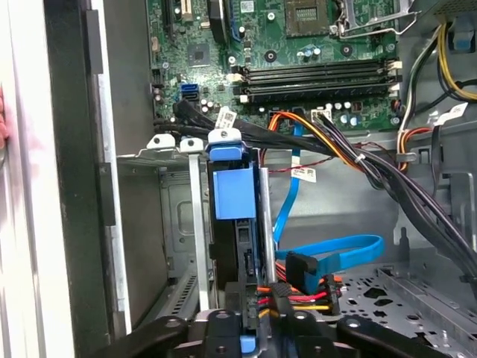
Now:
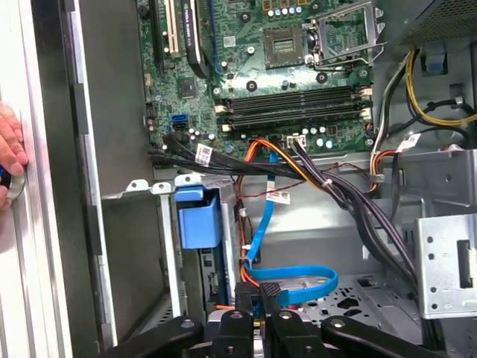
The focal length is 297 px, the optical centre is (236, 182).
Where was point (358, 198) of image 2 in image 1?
[396, 174]
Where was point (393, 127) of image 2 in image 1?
[418, 106]
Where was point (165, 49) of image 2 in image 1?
[176, 10]
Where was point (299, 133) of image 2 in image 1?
[324, 107]
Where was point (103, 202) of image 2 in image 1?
[118, 161]
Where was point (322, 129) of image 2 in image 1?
[347, 104]
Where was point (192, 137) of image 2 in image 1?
[204, 109]
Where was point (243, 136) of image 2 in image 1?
[261, 109]
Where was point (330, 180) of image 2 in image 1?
[363, 156]
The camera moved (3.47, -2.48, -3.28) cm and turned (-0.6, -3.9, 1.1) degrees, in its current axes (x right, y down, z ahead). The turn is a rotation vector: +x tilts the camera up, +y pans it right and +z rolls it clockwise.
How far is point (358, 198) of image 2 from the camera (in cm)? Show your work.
In image 1: (396, 174)
Lens distortion: small
Without the rotation = (396, 174) rotated by (0.6, 3.9, -1.1) degrees = (423, 167)
Parallax in x = 423 - 358 = 65 px
Pixels from centre = 423 - 236 = 187 px
Depth = (focal length * move right - pixels from centre * move ahead) / parallax = (297 * 3.47 - 187 * (-3.28)) / 65 = (1030.59 - (-613.36)) / 65 = 1643.95 / 65 = 25.3 cm
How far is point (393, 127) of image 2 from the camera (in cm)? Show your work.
In image 1: (418, 106)
Lens distortion: small
Without the rotation = (418, 106) rotated by (0.6, 3.9, -1.1) degrees = (446, 95)
Parallax in x = 446 - 393 = 53 px
Pixels from centre = 446 - 236 = 210 px
Depth = (focal length * move right - pixels from centre * move ahead) / parallax = (297 * 3.47 - 210 * (-3.28)) / 53 = (1030.59 - (-688.8)) / 53 = 1719.39 / 53 = 32.4 cm
